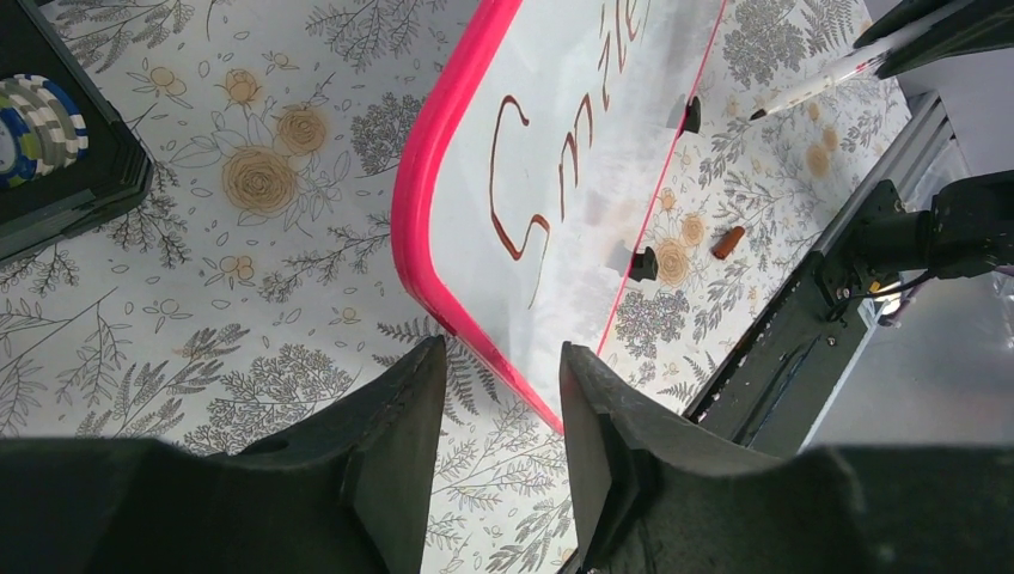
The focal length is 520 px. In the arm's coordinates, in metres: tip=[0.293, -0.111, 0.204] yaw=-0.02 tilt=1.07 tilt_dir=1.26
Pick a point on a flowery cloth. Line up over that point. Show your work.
Flowery cloth: at (199, 322)
Going straight down, the gripper lands at: (363, 356)
Gap right in the picture: about -0.090 m
Gap up in the picture: about 0.018 m
Picture right, in the arm's axes = (cos(yaw), sin(yaw)) = (cos(-0.02), sin(-0.02)) = (1.000, -0.020)
Picture up, in the arm's axes = (-sin(yaw), cos(yaw)) = (0.020, 1.000)
Move = gap right * picture right + gap up * picture up = -0.090 * (1.000, -0.020) + 0.018 * (0.020, 1.000) = (-0.090, 0.020) m
New position = tip + move = (0.293, -0.111) + (-0.090, 0.020) = (0.203, -0.091) m
Length of the move = sqrt((-0.090)^2 + 0.020^2) = 0.092 m
Already lined up (within 0.02 m)? 0.092 >= 0.02, so no
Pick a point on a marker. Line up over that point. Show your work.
Marker: at (871, 54)
Going straight down, the gripper lands at: (363, 356)
Gap right in the picture: about 0.161 m
Gap up in the picture: about 0.128 m
Picture right, in the arm's axes = (cos(yaw), sin(yaw)) = (cos(-0.02), sin(-0.02)) = (1.000, -0.020)
Picture up, in the arm's axes = (-sin(yaw), cos(yaw)) = (0.020, 1.000)
Move = gap right * picture right + gap up * picture up = 0.161 * (1.000, -0.020) + 0.128 * (0.020, 1.000) = (0.164, 0.125) m
New position = tip + move = (0.293, -0.111) + (0.164, 0.125) = (0.457, 0.014) m
Length of the move = sqrt(0.164^2 + 0.125^2) = 0.206 m
Already lined up (within 0.02 m)? 0.206 >= 0.02, so no
